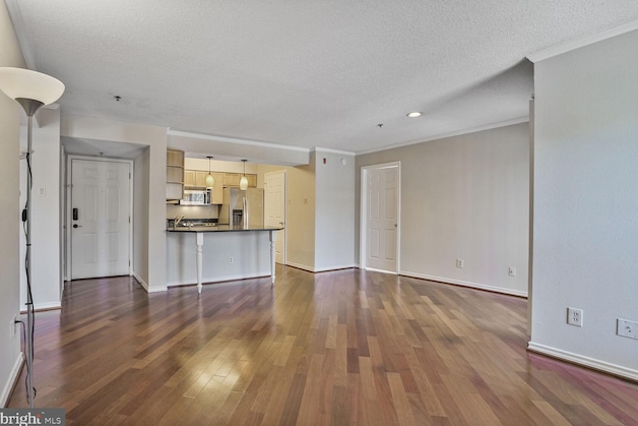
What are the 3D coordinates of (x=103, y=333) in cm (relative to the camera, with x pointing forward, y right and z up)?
(300, -194, -109)

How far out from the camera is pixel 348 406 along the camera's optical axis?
1911mm

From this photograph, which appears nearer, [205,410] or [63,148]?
[205,410]

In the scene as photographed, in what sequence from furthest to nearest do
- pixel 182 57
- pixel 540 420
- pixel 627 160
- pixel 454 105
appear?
pixel 454 105 > pixel 182 57 > pixel 627 160 > pixel 540 420

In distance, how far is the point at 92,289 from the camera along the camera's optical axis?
4.75 metres

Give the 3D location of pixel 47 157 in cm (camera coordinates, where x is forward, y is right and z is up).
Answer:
(371, -301, 62)

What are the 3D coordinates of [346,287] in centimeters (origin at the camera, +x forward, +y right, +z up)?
(500, 42, -111)

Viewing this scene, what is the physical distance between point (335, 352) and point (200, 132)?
3799 millimetres

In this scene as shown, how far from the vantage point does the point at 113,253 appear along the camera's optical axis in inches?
224

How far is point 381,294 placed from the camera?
4.55 meters

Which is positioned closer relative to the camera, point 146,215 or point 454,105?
point 454,105

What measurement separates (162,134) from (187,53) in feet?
7.70

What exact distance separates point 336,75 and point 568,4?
164cm

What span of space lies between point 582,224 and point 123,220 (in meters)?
6.22

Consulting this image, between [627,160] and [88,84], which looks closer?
[627,160]

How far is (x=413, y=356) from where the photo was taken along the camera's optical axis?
2578 millimetres

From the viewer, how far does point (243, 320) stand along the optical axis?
3.42 metres

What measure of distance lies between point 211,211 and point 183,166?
9.65ft

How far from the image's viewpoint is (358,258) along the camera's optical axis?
6.66 meters

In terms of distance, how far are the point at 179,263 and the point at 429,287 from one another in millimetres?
3746

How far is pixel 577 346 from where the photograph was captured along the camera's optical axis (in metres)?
2.40

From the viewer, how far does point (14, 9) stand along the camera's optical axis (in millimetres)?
1962

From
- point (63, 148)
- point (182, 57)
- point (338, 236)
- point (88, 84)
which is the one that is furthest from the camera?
point (338, 236)
